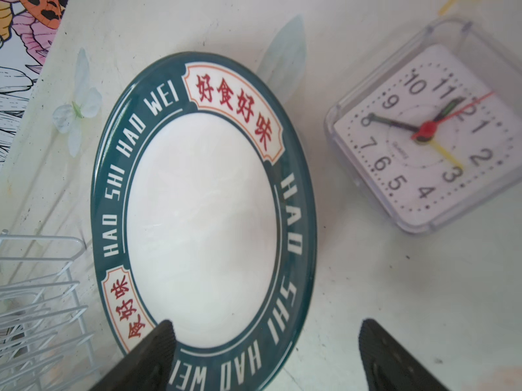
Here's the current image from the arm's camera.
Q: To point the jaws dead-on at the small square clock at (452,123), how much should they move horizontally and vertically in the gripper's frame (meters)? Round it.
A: Right by 0.07 meters, up by 0.08 meters
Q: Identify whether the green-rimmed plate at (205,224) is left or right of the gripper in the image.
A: Left
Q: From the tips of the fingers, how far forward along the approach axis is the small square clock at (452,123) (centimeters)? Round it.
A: About 2 centimeters
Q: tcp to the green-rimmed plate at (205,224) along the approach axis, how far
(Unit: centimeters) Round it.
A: About 7 centimeters
